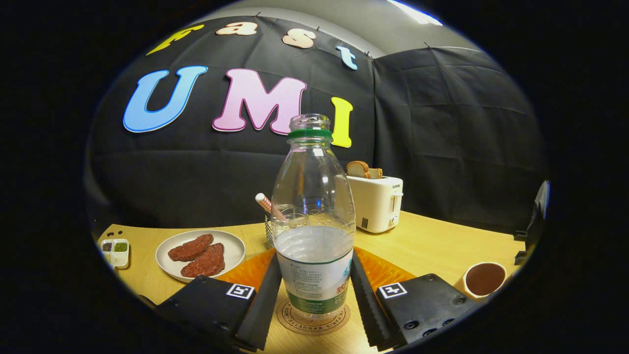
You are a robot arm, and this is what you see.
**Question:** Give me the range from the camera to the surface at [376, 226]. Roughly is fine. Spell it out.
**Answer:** Three hundred ninety-four millimetres

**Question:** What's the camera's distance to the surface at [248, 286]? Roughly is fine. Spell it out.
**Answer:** Seventy millimetres

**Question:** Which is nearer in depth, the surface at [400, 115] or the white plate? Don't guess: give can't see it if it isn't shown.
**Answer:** The white plate

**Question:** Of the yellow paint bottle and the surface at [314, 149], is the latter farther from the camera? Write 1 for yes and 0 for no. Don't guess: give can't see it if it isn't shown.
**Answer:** can't see it

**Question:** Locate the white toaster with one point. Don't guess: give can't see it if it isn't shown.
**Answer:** [375, 203]

